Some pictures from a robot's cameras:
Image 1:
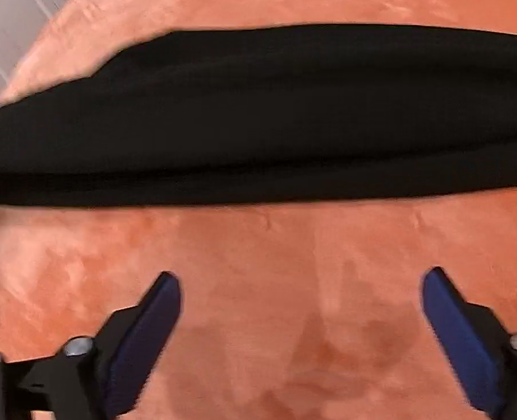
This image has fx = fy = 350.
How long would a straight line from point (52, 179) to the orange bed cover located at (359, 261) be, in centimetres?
34.5

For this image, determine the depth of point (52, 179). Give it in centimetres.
36.4

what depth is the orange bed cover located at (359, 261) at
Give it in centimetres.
22.8

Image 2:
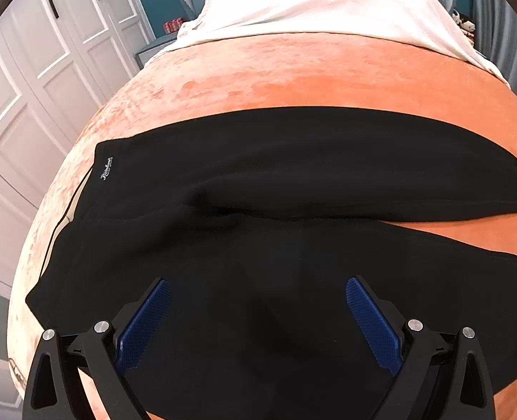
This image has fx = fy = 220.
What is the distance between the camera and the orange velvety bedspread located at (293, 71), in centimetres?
38.3

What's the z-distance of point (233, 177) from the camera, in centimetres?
20.3

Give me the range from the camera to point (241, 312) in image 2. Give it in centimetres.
16.0

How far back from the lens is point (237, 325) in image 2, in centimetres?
15.5

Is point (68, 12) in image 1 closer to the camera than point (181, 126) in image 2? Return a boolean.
False

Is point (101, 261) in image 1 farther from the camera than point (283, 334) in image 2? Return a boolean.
True

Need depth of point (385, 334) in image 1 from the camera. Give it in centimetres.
20.1

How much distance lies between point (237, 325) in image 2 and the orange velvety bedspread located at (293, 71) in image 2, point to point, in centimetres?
44.5

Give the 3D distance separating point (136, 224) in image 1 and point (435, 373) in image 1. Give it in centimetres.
26.3

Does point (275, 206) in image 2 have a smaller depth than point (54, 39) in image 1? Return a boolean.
True

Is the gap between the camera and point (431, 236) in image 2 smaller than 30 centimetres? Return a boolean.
True

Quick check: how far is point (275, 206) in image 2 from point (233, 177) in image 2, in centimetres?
4.8

